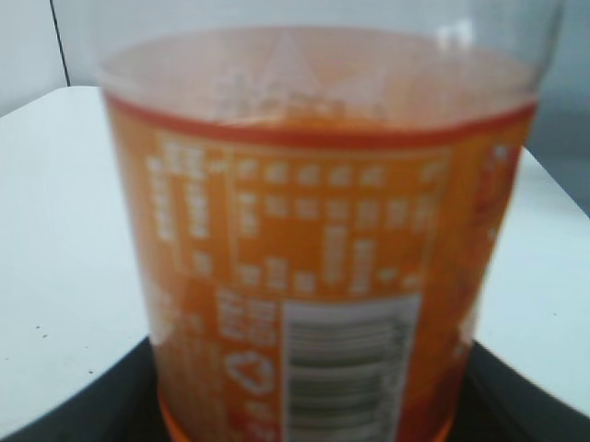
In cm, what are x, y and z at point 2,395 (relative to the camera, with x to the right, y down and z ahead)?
(-12.7, 8.2, 19.7)

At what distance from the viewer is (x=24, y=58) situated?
22.11 inches

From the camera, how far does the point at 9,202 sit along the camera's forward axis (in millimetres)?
348

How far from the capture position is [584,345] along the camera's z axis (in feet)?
0.76

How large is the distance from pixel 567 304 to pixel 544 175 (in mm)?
192

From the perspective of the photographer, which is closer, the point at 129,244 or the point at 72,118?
the point at 129,244

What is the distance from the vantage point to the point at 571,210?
0.36 metres

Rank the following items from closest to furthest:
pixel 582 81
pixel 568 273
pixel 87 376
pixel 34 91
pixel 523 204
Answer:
1. pixel 87 376
2. pixel 568 273
3. pixel 523 204
4. pixel 582 81
5. pixel 34 91

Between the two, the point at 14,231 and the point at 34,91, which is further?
the point at 34,91

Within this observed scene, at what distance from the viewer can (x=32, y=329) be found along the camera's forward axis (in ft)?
0.76

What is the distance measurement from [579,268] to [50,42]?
0.64m

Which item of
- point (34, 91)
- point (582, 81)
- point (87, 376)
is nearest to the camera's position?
point (87, 376)

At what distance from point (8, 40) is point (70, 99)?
0.298 ft

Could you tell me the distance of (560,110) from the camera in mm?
508

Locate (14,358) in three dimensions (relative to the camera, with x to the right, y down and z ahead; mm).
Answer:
(-132, 72, 215)

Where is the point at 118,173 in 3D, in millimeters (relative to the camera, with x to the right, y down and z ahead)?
(-150, -28, 387)

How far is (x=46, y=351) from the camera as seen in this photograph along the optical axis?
8.65 inches

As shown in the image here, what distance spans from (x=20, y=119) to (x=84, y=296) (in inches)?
13.89

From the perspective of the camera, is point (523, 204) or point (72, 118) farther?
point (72, 118)

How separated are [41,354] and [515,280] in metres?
0.26

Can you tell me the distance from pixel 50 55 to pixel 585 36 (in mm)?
637

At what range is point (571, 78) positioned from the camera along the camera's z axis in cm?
48.9

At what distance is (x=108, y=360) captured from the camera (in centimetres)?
21.5
